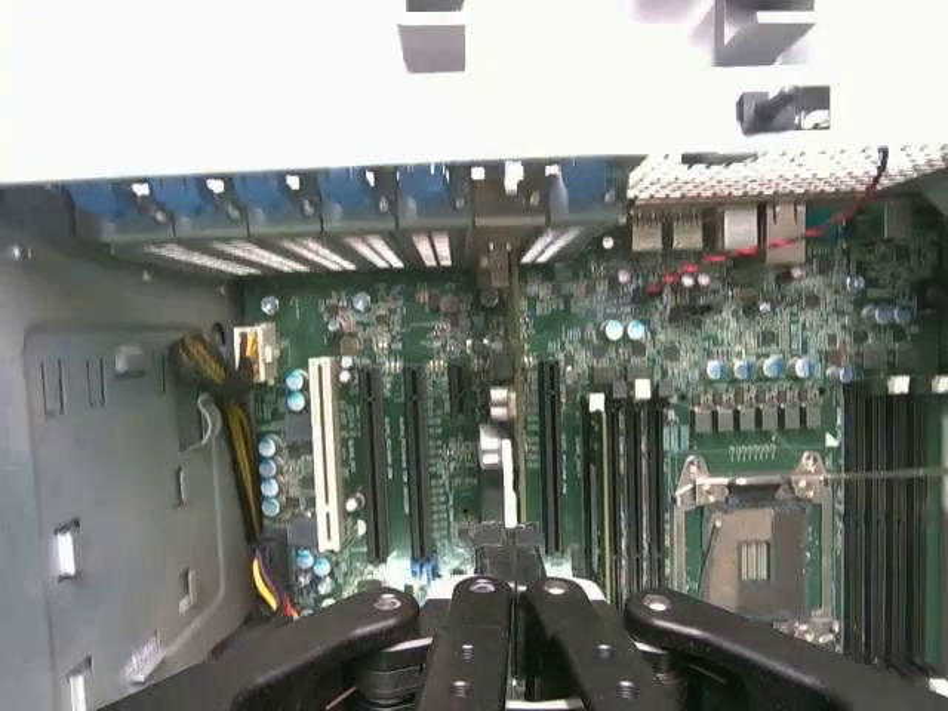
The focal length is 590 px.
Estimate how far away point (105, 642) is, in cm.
16.5
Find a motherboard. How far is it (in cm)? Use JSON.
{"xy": [705, 428], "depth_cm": 26.7}
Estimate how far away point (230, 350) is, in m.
0.259
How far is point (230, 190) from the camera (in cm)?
15.2
